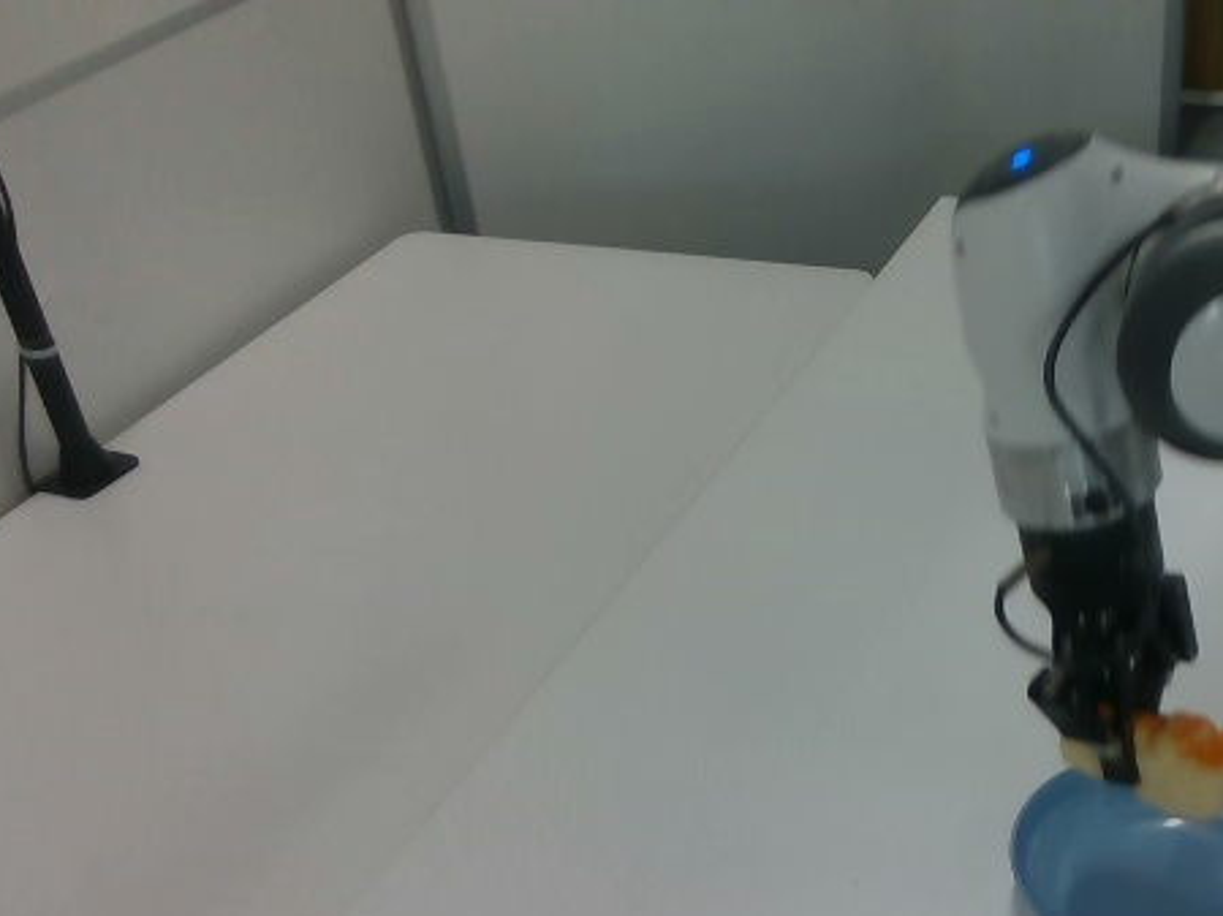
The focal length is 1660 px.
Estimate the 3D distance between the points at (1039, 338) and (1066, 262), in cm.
3.8
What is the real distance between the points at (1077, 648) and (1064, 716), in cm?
4.0
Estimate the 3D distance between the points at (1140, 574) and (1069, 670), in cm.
6.5
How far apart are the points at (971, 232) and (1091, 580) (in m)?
0.194
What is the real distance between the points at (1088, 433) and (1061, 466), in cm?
2.1
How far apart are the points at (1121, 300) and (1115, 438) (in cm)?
6.8
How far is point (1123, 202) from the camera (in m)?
0.785
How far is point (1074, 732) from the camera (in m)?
0.927
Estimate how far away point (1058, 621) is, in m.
0.895
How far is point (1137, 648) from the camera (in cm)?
93.3
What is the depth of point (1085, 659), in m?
0.898
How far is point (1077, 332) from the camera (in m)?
0.797
